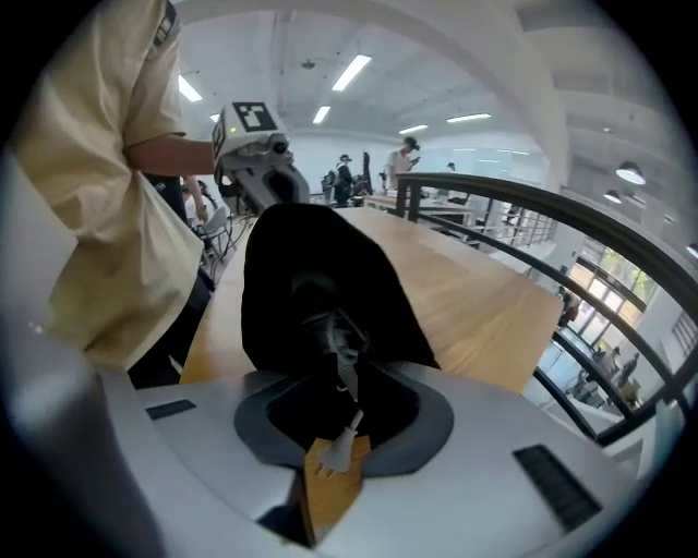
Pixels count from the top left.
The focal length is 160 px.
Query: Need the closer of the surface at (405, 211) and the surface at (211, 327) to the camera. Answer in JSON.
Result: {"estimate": "surface at (211, 327)"}
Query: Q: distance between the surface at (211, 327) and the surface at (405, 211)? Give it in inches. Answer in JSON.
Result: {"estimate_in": 47.3}
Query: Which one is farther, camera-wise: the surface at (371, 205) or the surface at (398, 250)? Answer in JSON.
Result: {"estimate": "surface at (371, 205)"}
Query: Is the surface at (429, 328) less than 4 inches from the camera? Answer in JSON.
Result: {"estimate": false}
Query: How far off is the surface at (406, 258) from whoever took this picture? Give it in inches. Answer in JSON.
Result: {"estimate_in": 17.2}
